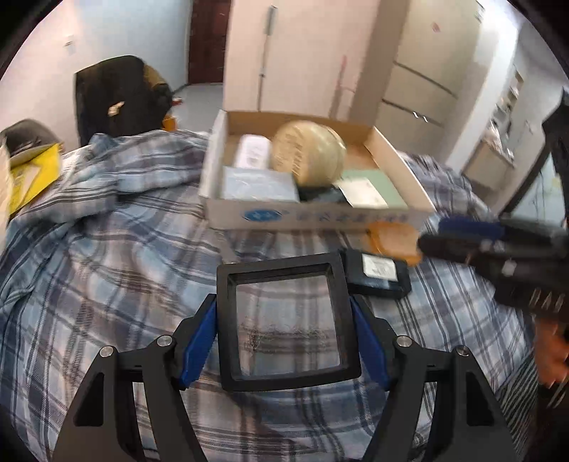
<question>Taking depth into account, what's the distance between the spot at pixel (159, 245) and the spot at pixel (423, 316) in cm? Reply in plain English.</question>
<answer>Roughly 24 centimetres in a straight line.</answer>
<question>Give me the range from the camera to the spot at pixel (423, 316). In cm, please. Reply in plain English.</question>
<answer>Depth: 16 centimetres.</answer>
<question>Give me the range from the camera to the spot at pixel (249, 325). In cm, please. Reply in plain English.</question>
<answer>Close to 14 centimetres.</answer>
<question>Check which of the spot at pixel (138, 253) and the spot at pixel (159, 245) is farther from the camera. Reply in plain English.</question>
<answer>The more distant is the spot at pixel (159, 245).</answer>
